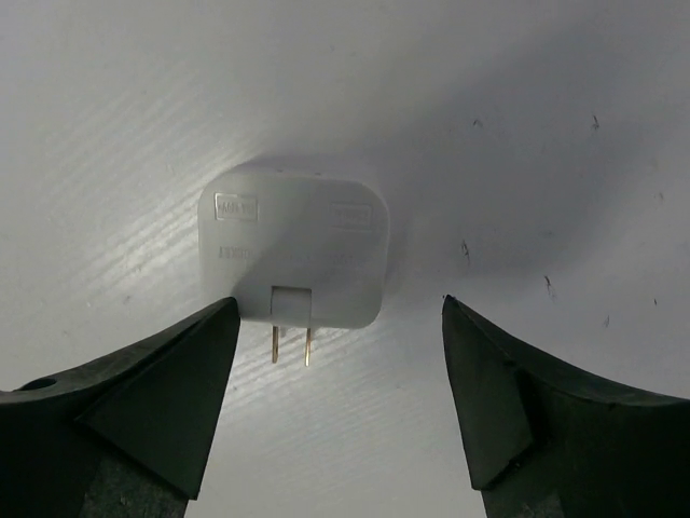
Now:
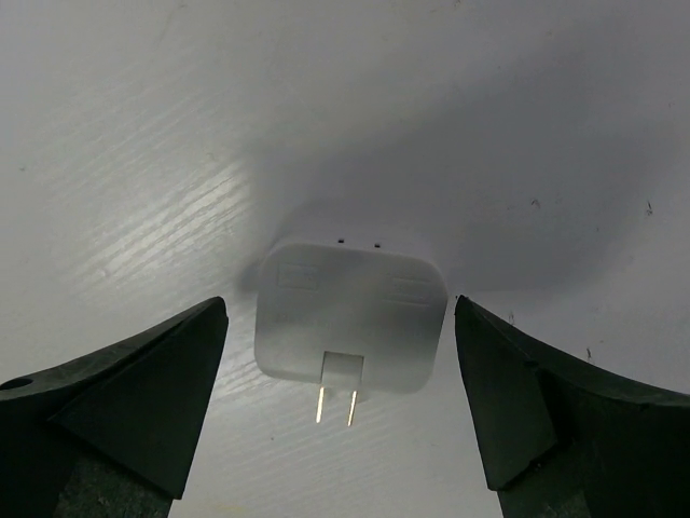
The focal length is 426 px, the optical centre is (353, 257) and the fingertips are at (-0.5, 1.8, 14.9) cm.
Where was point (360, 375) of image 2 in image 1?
[310, 309]
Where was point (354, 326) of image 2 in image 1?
[298, 257]
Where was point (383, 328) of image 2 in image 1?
[328, 258]
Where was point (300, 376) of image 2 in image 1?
[250, 314]
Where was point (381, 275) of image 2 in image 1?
[320, 202]
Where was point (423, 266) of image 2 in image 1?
[361, 189]
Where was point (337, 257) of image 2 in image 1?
[274, 186]
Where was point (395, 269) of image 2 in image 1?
[333, 194]
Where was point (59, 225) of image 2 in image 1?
out of view
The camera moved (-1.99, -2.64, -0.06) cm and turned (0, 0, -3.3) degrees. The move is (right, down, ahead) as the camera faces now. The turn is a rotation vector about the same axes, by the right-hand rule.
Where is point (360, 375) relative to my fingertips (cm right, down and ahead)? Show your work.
In image 1: (310, 309)
Lens distortion: small
Corrected for the turn = (310, 309) rotated by (0, 0, 3.3) degrees = (307, 306)
Disparity in y = 306 - 375 = -69 px
Pixels from centre = 306 - 257 = 49 px
Depth = (focal length · move down - pixels from centre · move ahead) / disparity = (426 · (-2.64) - 49 · (-0.06)) / (-69) = (-1124.64 - (-2.94)) / (-69) = -1121.7 / (-69) = 16.3 cm
Right of the camera = (x - centre x) · depth / focal length = (360 - 353) · 16.3 / 426 = 0.3 cm
Down from the camera = (y - centre y) · depth / focal length = (375 - 257) · 16.3 / 426 = 4.5 cm
From the fingertips = (right, down, depth) - fingertips = (0.3, 4.5, 16.3) - (-0.5, 1.8, 14.9) = (0.8, 2.7, 1.4) cm
If I closed now, would that point be between the fingertips? no
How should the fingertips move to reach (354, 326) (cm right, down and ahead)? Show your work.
In image 1: (298, 257)
Lens distortion: small
Corrected for the turn = (298, 257) rotated by (0, 0, 3.3) degrees = (298, 254)
Disparity in y = 254 - 326 = -72 px
Pixels from centre = 254 - 257 = -3 px
Depth = (focal length · move down - pixels from centre · move ahead) / disparity = (426 · (-2.64) - (-3) · (-0.06)) / (-72) = (-1124.64 - 0.18) / (-72) = -1124.82 / (-72) = 15.6 cm
Right of the camera = (x - centre x) · depth / focal length = (354 - 353) · 15.6 / 426 = 0.0 cm
Down from the camera = (y - centre y) · depth / focal length = (326 - 257) · 15.6 / 426 = 2.5 cm
From the fingertips = (right, down, depth) - fingertips = (0.0, 2.5, 15.6) - (-0.5, 1.8, 14.9) = (0.5, 0.7, 0.7) cm
If I closed now, would that point be between the fingertips? yes
